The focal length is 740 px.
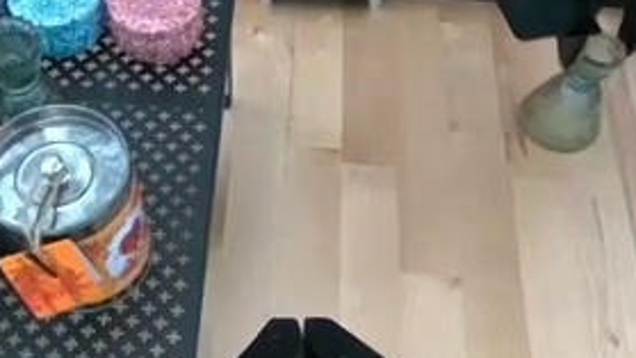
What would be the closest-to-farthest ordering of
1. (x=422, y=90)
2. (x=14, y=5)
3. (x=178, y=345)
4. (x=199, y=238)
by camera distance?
(x=178, y=345)
(x=199, y=238)
(x=14, y=5)
(x=422, y=90)

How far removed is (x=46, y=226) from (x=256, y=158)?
315 mm

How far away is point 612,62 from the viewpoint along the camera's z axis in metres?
0.62

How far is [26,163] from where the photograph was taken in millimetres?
347

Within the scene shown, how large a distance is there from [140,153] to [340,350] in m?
0.39

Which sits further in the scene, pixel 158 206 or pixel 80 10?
pixel 80 10

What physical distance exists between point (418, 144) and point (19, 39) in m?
0.37

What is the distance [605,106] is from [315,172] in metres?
0.27

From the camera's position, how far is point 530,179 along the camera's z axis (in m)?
0.65

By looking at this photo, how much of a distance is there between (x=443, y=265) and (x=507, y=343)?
75 mm

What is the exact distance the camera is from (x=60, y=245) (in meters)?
0.33

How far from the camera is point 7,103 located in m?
0.40

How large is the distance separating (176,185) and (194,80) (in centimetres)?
8.5

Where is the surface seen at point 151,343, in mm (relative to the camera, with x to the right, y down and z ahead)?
(-92, 90, 394)

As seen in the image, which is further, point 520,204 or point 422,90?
point 422,90

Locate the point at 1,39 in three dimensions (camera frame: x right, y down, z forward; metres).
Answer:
(-0.173, -0.076, 0.389)

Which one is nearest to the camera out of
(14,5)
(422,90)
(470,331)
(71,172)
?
(71,172)

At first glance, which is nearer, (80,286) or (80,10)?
(80,286)

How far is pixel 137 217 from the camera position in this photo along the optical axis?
1.227 feet

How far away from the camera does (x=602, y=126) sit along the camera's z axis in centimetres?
68.7

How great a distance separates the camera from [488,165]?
25.66 inches

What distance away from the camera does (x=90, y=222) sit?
333 millimetres

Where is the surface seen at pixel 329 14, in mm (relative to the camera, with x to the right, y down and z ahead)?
(8, -159, 736)
